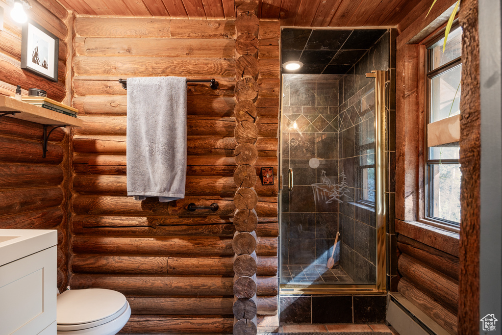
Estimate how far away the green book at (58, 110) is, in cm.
159.9
